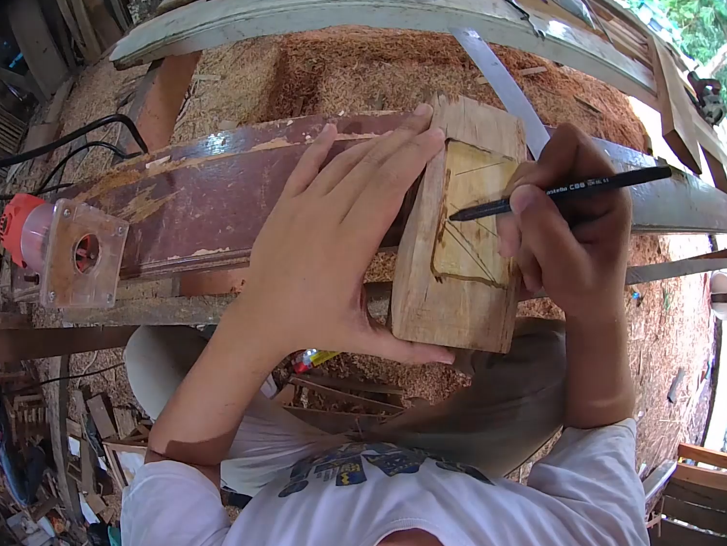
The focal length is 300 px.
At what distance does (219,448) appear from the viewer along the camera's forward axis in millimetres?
254

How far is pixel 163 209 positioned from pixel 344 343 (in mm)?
191

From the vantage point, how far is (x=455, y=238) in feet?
0.57

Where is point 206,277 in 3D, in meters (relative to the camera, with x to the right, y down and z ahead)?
(-0.186, 0.005, 0.318)

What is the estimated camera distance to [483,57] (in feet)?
0.84

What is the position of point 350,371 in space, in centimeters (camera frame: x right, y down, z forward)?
(-3.8, 27.1, 78.7)

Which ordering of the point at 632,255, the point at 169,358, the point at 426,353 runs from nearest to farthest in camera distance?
the point at 426,353 → the point at 169,358 → the point at 632,255

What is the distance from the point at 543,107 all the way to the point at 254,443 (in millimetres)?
1102

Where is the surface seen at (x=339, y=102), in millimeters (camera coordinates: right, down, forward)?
(-67, -463, 713)

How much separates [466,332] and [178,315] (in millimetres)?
262

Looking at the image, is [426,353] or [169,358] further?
[169,358]

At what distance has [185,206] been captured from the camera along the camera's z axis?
212mm

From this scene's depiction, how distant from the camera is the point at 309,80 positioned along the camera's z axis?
27.61 inches

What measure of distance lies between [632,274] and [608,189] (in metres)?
0.31

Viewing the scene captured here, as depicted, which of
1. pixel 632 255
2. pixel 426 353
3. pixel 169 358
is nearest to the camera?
pixel 426 353

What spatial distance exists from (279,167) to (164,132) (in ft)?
0.99

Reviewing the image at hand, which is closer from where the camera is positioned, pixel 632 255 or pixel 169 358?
pixel 169 358

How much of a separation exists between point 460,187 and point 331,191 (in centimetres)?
8.0

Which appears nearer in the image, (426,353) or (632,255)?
(426,353)

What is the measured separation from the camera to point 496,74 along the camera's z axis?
0.25 meters

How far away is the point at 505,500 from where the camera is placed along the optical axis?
17.9 cm

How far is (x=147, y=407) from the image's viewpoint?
291 millimetres

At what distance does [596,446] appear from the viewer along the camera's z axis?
0.20 metres
